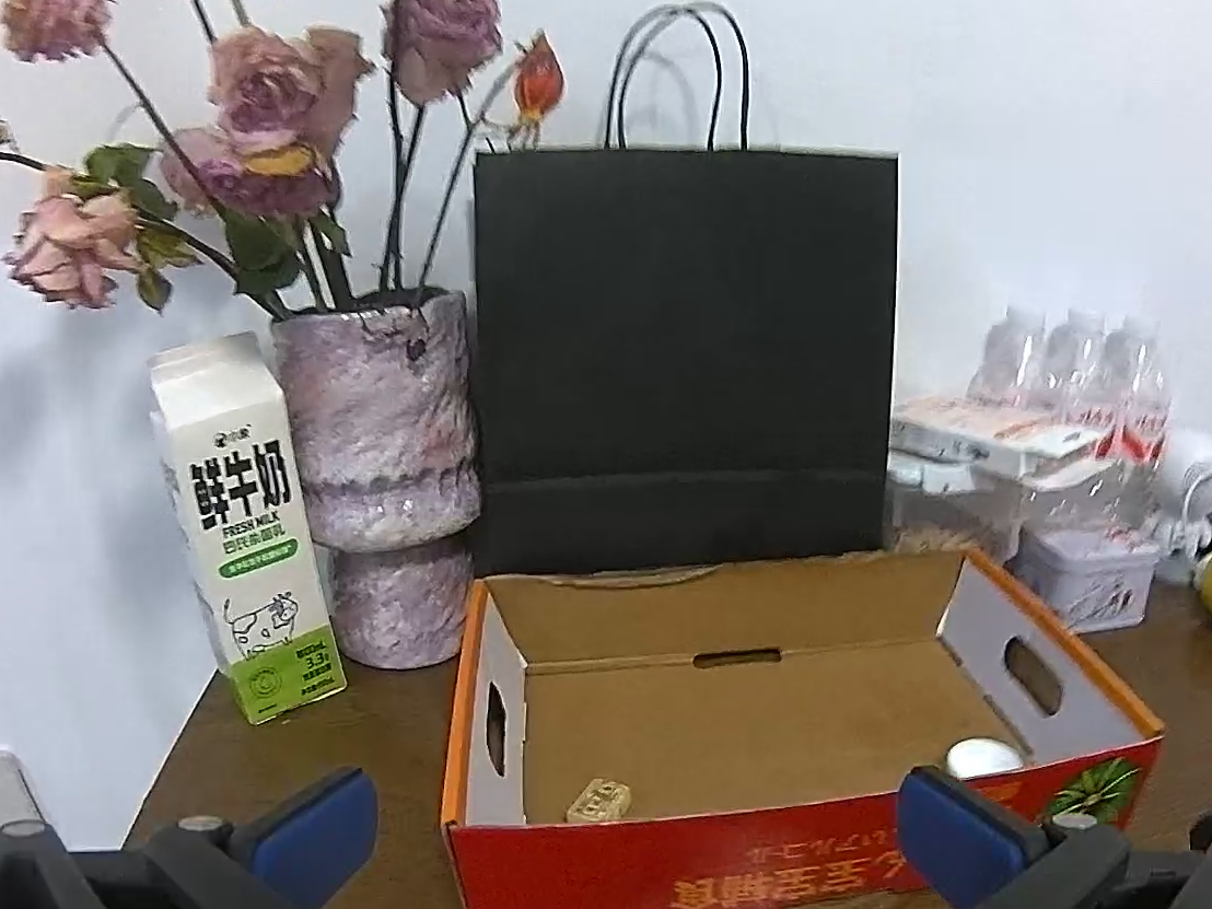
What's the actual width across the black paper bag, in meters? Reply in plain English. Somewhere near 0.254 m.
Give me the range from the camera to the milk carton. Use meters. Reply in plain English. Maybe 0.433 m.
Say the depth of the black paper bag. Use meters. Reply in plain English. Estimated at 0.473 m.
